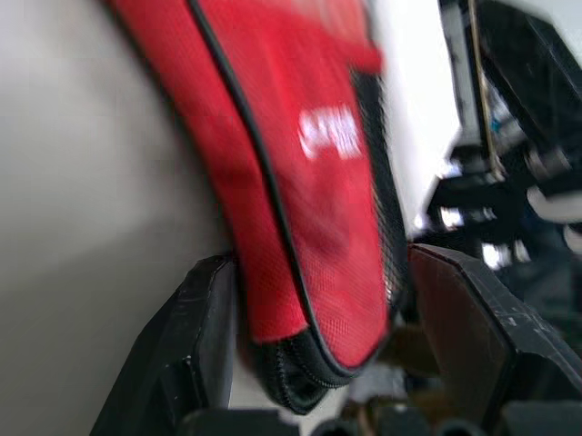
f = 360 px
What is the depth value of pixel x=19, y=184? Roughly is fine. 3 inches
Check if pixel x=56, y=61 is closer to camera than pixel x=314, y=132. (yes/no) yes
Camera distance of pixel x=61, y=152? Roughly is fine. 3 inches
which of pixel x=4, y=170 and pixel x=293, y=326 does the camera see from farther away pixel x=293, y=326
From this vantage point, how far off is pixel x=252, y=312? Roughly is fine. 4 inches
